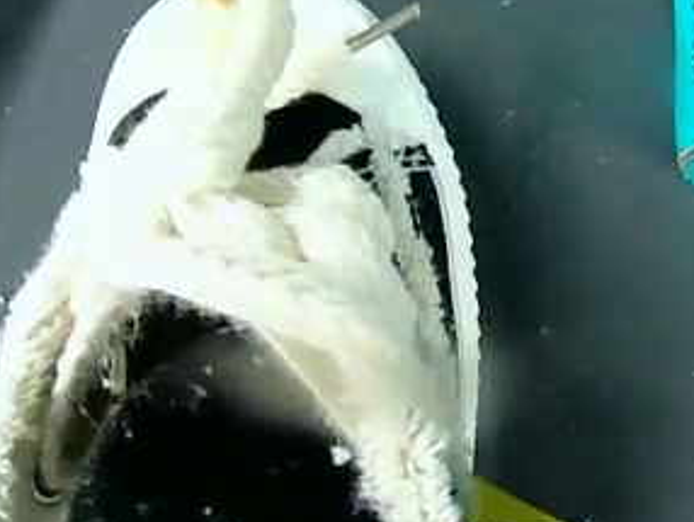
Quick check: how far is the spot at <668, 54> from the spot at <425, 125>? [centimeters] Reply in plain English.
The spot at <668, 54> and the spot at <425, 125> are 9.1 centimeters apart.
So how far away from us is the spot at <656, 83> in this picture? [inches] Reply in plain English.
The camera sees the spot at <656, 83> at a depth of 5.4 inches.
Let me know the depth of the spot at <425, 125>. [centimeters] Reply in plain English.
The estimated depth of the spot at <425, 125> from the camera is 13.0 centimeters.
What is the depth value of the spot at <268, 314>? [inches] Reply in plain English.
The camera is separated from the spot at <268, 314> by 3.0 inches.
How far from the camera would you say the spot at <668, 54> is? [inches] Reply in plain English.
Along the camera's viewing axis, the spot at <668, 54> is 5.4 inches out.
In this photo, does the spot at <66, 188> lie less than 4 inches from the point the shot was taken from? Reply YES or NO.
NO
